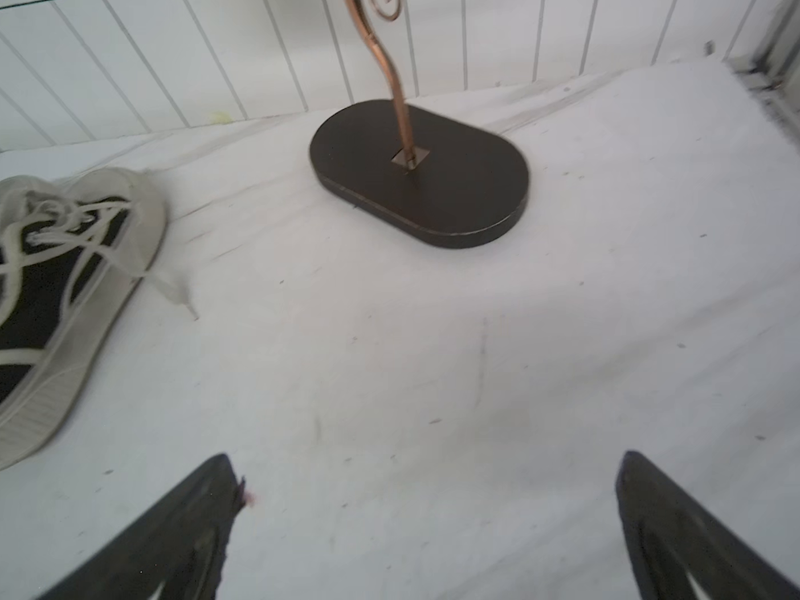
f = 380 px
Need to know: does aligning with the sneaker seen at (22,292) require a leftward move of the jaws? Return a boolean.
true
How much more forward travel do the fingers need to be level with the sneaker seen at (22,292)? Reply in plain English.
Projected onto the approach axis, the distance from the fingertips to the sneaker seen at (22,292) comes to 177mm.
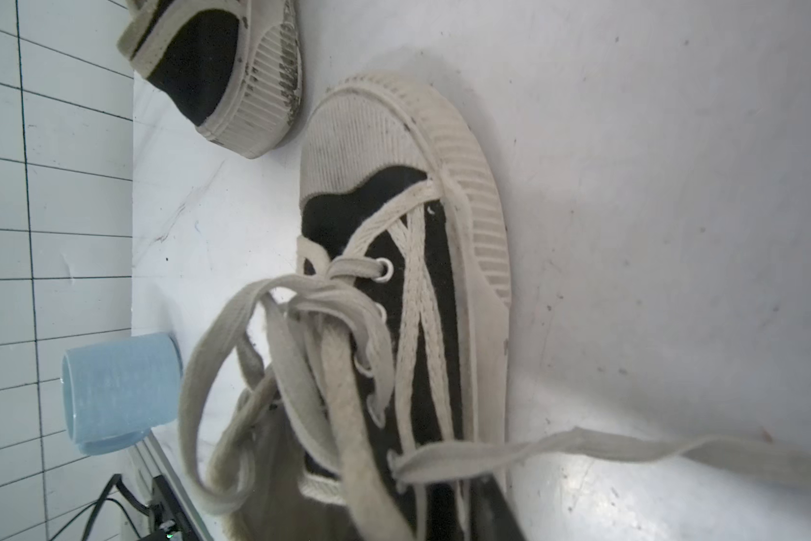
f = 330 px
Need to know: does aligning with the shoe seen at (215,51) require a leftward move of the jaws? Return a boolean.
true
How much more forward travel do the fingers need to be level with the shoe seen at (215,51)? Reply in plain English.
Projected onto the approach axis, the distance from the fingertips to the shoe seen at (215,51) comes to 149mm.
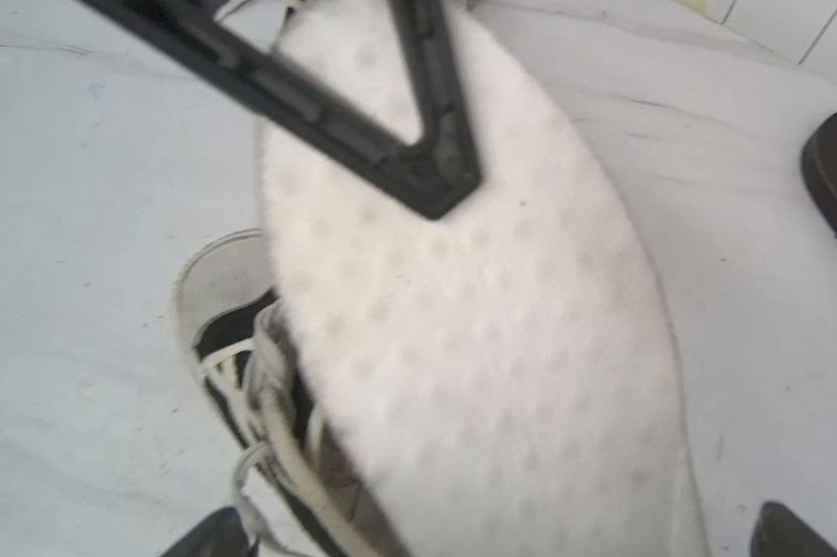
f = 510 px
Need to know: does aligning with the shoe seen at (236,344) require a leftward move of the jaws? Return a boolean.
true
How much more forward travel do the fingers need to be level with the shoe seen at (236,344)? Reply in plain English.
Projected onto the approach axis, the distance from the fingertips to the shoe seen at (236,344) comes to 127mm.
